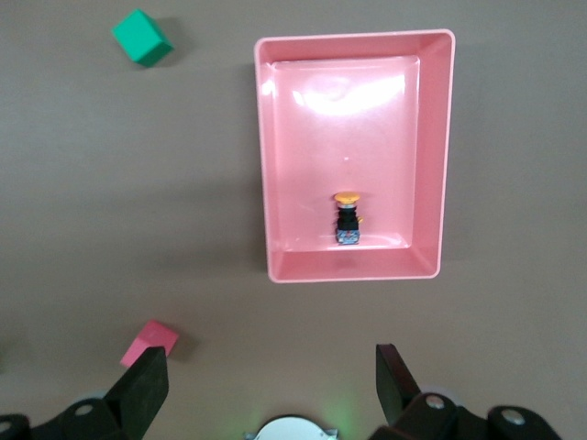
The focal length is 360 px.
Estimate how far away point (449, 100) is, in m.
0.441
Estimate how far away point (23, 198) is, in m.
0.588
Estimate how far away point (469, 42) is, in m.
0.510
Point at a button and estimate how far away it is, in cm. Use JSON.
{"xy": [347, 215], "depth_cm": 55.4}
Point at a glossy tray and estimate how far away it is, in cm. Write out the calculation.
Position in the image: (440, 156)
Endpoints: (353, 34), (365, 280)
Size in pixels = sqrt((365 - 353)**2 + (280 - 34)**2) = 246 px
Actual size ~ 32.5 cm
Depth = focal length * actual size / size in pixels = 360 * 32.5 / 246 = 47.6 cm
